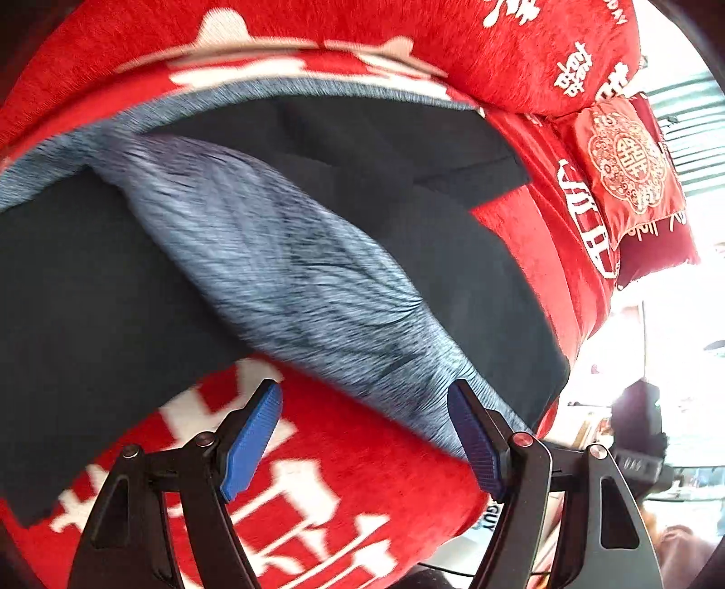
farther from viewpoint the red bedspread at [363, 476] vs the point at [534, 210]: The point at [534, 210]
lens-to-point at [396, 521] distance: 14 cm
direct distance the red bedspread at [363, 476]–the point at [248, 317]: 11 cm
